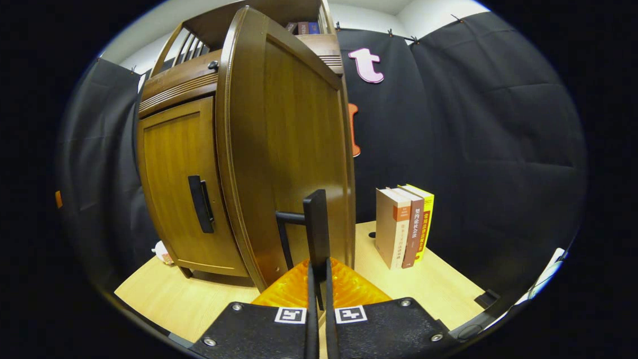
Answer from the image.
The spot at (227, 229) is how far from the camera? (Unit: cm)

Approx. 38.0 cm

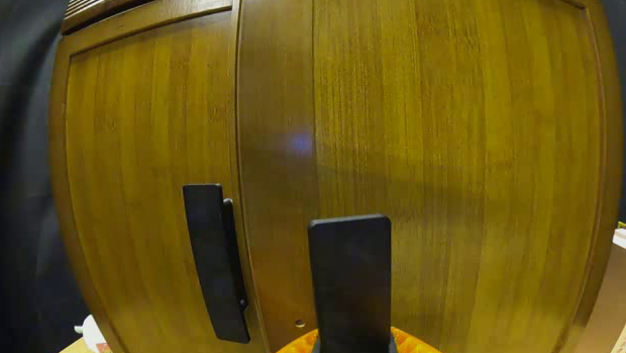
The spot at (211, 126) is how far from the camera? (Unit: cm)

Approx. 24.7 cm

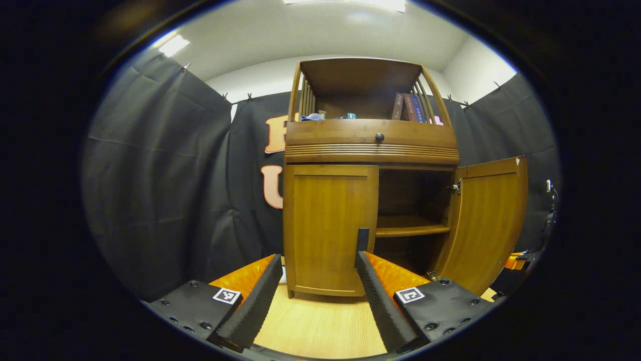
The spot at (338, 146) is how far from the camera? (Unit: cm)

Approx. 44.4 cm

